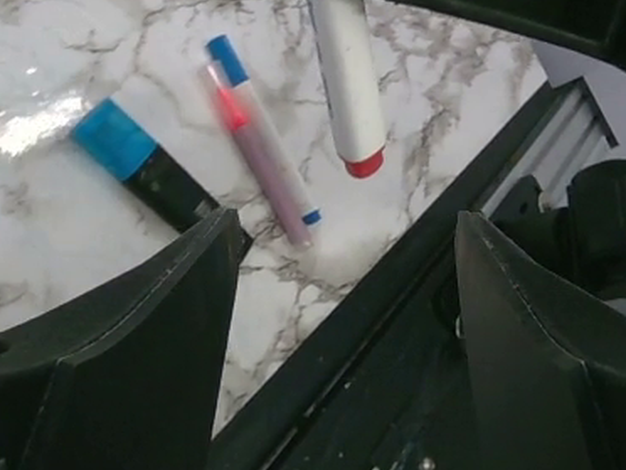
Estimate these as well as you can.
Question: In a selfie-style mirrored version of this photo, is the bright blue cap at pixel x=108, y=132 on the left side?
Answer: no

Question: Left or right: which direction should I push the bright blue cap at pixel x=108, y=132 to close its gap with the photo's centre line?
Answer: right

